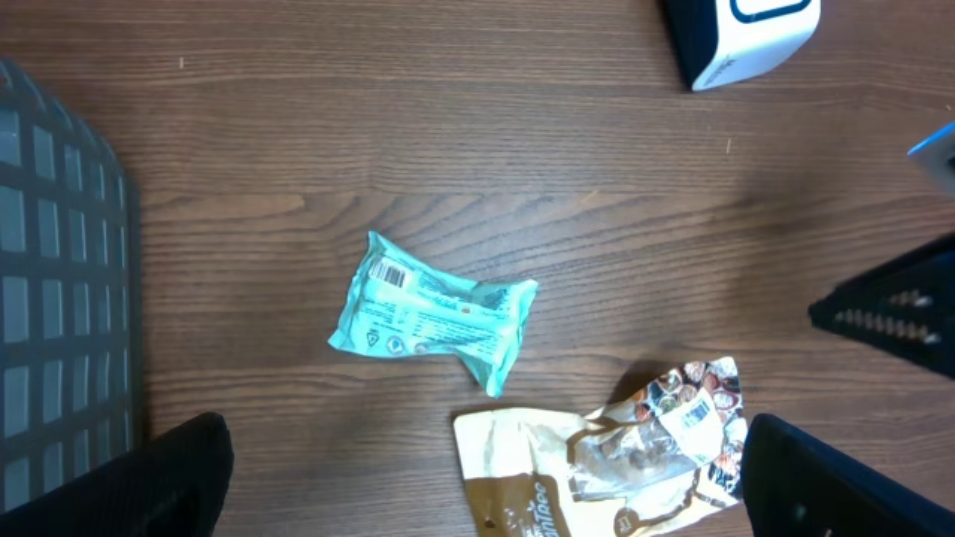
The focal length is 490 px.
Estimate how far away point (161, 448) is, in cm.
7.6
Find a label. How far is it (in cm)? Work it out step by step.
Position in the image: (691, 422)
Edges: (678, 443), (718, 417)
Apparent span = sqrt((718 - 678)^2 + (443 - 417)^2) = 48 px
Real span ≈ 3.5 cm
Distance = focal length * real span / apparent span = 490 * 3.5 / 48 = 35.7 cm
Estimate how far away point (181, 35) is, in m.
0.346
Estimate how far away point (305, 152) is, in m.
0.354
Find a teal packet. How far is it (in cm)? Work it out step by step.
Position in the image: (420, 311)
Edges: (349, 288), (520, 340)
Apparent span = sqrt((520 - 349)^2 + (340 - 288)^2) = 179 px
Real span ≈ 12.6 cm
Distance = focal length * real span / apparent span = 490 * 12.6 / 179 = 34.5 cm
